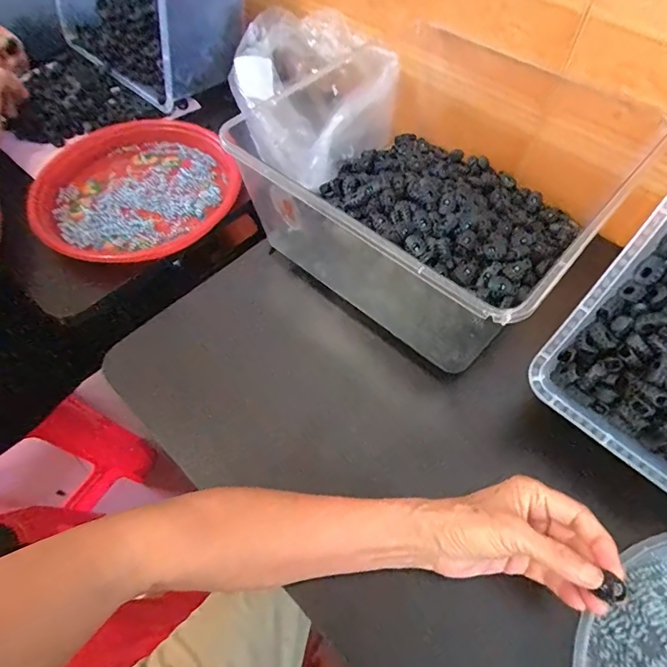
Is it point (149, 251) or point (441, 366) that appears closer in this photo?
point (441, 366)

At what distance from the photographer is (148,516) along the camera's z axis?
301 mm

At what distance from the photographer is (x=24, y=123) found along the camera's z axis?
2.094 feet

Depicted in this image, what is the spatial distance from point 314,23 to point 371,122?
17.7 centimetres

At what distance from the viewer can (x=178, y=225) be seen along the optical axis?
20.67 inches

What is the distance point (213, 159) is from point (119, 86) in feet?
0.802

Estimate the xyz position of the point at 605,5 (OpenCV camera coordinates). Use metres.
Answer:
(0.240, -0.289, 0.394)

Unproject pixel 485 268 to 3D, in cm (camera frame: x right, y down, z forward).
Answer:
(13.8, -5.9, 40.4)

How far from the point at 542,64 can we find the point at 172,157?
1.498 ft

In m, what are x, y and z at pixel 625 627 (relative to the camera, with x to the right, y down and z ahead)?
(0.206, 0.207, 0.314)

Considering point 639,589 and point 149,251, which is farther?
point 149,251

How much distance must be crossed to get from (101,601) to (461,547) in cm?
23.1

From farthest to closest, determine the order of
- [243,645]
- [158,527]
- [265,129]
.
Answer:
1. [265,129]
2. [243,645]
3. [158,527]

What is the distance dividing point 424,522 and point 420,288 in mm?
200

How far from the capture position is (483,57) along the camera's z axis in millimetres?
515

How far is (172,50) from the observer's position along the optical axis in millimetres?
583

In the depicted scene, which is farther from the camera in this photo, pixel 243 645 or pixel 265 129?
pixel 265 129

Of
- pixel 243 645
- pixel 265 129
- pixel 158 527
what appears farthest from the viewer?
pixel 265 129

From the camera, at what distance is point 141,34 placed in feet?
2.204

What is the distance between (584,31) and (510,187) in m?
0.156

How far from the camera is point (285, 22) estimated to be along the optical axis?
603 millimetres

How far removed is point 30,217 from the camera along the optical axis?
50.1 cm

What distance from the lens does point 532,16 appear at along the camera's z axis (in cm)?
44.4
